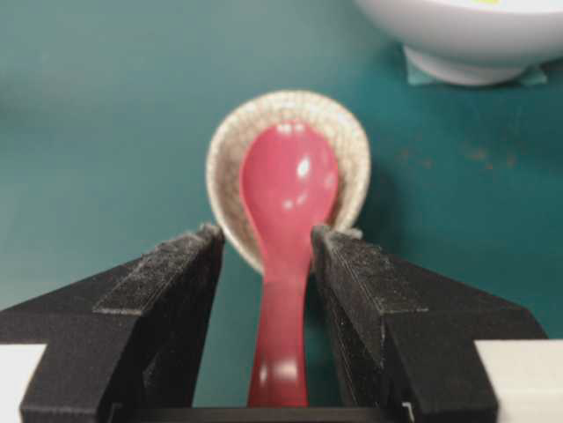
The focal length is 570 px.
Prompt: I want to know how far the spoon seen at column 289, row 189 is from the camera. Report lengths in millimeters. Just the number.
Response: 222

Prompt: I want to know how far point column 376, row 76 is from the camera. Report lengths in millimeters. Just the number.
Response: 295

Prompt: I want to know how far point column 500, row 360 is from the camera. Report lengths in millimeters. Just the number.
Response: 81

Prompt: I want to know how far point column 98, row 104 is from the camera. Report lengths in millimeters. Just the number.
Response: 292

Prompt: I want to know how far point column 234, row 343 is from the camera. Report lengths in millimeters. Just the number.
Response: 206

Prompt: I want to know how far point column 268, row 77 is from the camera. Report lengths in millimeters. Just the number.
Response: 299

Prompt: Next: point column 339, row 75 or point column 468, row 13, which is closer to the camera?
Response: point column 468, row 13

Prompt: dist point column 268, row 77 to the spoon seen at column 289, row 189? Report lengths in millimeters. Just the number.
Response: 99

